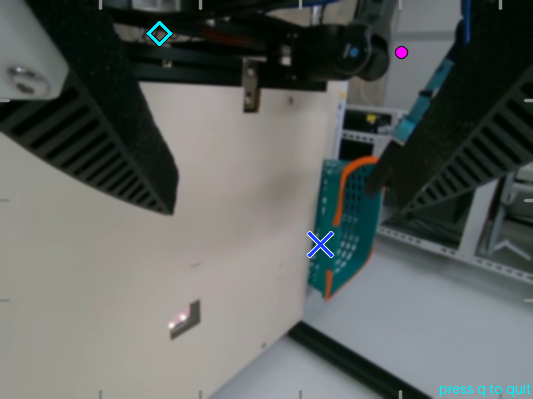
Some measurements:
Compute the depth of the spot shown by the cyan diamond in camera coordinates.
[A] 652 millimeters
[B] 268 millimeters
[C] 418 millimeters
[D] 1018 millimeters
C

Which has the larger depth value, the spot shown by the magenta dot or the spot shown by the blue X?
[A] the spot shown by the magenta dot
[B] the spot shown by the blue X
A

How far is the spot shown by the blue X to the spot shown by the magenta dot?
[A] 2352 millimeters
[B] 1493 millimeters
A

